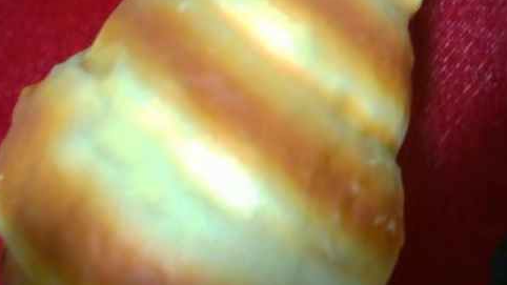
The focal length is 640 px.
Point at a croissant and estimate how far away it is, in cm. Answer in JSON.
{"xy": [195, 195], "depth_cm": 10.0}
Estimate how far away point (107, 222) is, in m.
0.101
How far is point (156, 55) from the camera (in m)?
0.109
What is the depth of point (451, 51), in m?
0.138
